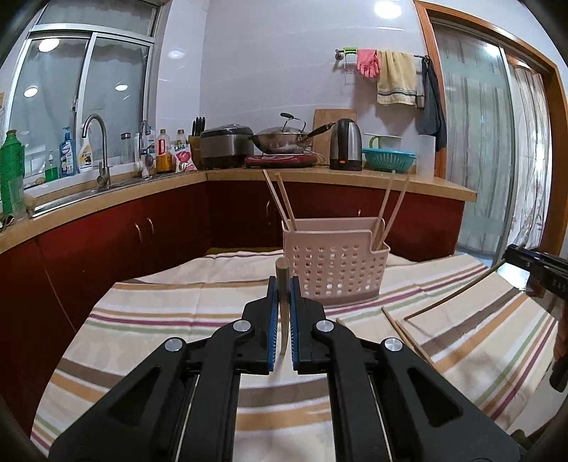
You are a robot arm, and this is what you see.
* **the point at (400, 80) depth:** 86.2 cm
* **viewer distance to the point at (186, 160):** 109.8 cm
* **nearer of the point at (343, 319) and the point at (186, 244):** the point at (343, 319)
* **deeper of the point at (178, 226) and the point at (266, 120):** the point at (266, 120)
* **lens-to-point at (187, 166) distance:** 109.7 cm
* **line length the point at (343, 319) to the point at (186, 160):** 113.6 cm
